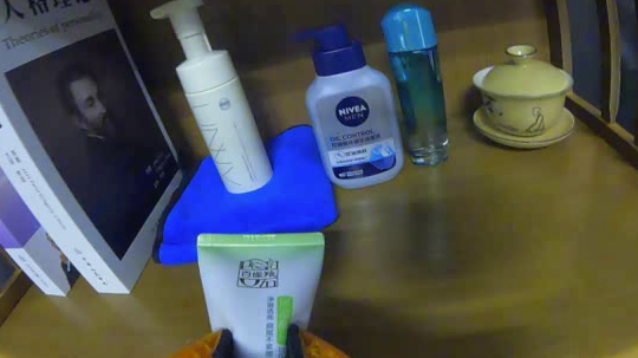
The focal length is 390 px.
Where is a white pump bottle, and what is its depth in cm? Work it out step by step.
Pixel: (221, 102)
Edges: (188, 106), (240, 84)
Apparent size = √((240 − 188)² + (106 − 84)²) = 56 px
Real size ≈ 4.3 cm
Distance from the camera = focal length × real size / apparent size = 390 × 4.3 / 56 = 29.9 cm
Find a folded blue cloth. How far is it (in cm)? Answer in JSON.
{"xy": [246, 207], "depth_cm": 27.3}
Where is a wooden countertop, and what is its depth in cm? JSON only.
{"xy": [518, 308], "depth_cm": 15.7}
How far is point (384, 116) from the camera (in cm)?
25.7
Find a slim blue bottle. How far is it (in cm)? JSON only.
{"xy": [416, 83], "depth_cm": 25.3}
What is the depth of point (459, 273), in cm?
19.3
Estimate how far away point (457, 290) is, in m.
0.183
